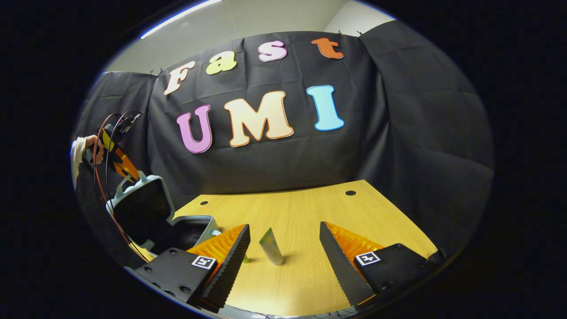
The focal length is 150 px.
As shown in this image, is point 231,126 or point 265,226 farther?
point 231,126

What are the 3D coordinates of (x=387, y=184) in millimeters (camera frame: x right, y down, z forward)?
(693, 150, 766)

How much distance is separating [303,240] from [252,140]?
0.631 m

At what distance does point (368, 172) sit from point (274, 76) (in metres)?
0.883

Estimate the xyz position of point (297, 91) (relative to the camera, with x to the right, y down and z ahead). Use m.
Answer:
(0.076, -0.479, 0.727)

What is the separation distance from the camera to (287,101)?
741 millimetres

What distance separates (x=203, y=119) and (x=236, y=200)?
0.603m

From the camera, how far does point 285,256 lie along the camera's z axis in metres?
0.342

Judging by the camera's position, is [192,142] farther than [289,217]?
Yes

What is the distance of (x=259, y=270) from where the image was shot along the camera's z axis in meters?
0.289

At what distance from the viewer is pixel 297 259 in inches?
12.75

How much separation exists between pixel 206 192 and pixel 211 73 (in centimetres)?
97.8

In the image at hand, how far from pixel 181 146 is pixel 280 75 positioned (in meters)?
0.847

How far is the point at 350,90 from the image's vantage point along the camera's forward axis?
68.1cm

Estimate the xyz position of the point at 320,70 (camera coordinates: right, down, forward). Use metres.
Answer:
(0.225, -0.664, 0.683)

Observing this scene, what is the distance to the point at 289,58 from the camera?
68.2cm

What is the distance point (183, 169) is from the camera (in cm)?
84.7

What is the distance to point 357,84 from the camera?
66.4cm

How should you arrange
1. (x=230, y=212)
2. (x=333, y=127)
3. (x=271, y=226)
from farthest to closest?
(x=333, y=127)
(x=230, y=212)
(x=271, y=226)

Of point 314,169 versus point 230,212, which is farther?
point 314,169

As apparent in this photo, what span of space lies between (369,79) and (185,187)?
155.5 centimetres

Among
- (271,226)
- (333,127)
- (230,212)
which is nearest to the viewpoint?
(271,226)

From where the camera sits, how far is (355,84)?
0.668 meters
